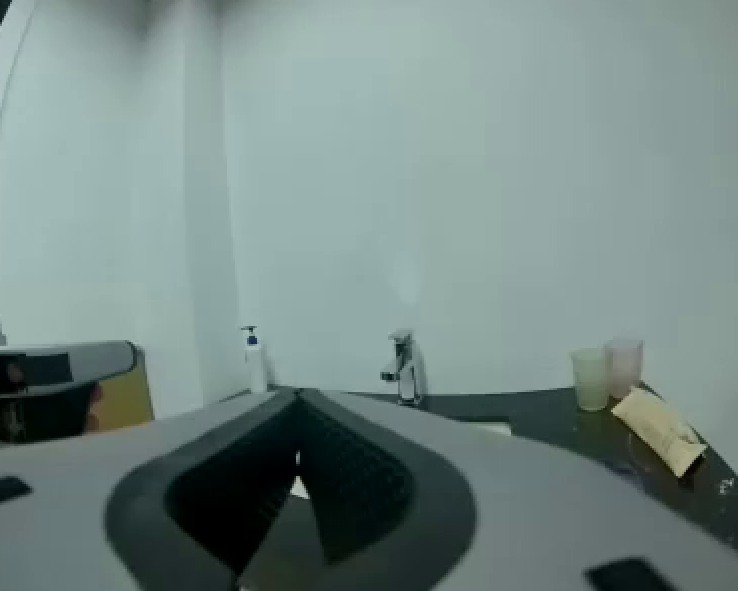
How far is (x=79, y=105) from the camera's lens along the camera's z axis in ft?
2.12

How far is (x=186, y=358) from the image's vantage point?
2.697ft

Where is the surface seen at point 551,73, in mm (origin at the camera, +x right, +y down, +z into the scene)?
(481, -508, 600)

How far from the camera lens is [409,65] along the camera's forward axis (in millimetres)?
712

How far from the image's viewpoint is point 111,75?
29.08 inches

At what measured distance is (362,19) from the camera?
2.391 feet

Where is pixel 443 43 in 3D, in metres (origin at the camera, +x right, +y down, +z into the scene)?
(0.242, -0.668, 0.672)

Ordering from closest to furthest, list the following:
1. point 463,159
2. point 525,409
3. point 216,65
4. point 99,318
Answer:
point 525,409 → point 463,159 → point 99,318 → point 216,65

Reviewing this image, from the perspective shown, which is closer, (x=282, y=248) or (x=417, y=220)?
(x=417, y=220)

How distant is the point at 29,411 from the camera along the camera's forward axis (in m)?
0.13

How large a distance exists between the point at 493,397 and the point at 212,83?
4.477ft

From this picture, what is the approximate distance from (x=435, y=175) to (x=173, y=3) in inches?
53.39

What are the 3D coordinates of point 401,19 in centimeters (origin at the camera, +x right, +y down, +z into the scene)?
(14.3, -80.1, 69.5)

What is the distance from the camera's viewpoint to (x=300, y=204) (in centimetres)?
86.6

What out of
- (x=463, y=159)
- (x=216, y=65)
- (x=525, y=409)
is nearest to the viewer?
(x=525, y=409)

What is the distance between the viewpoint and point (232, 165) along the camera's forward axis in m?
0.94

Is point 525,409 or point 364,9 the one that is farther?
point 364,9

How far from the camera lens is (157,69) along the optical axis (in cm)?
79.6

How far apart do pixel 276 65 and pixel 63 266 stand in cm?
103.4

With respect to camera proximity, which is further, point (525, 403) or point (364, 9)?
point (364, 9)

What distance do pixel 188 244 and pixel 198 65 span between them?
0.73 meters

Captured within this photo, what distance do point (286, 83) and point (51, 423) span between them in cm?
108.0

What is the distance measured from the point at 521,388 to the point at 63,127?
161.7cm
